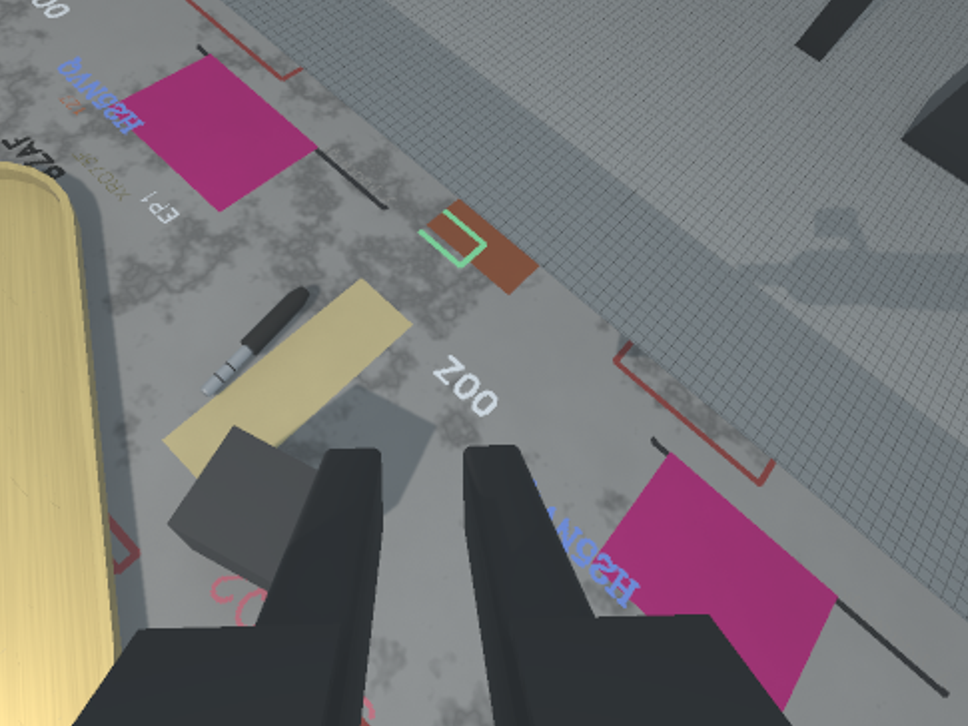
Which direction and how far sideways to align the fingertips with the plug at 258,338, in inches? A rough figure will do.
3 left
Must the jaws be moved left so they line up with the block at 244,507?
yep
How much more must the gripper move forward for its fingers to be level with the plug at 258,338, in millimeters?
192
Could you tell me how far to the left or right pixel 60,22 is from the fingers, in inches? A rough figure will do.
9 left
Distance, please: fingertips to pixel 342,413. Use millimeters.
195
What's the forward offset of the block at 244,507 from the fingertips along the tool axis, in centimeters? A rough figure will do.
10
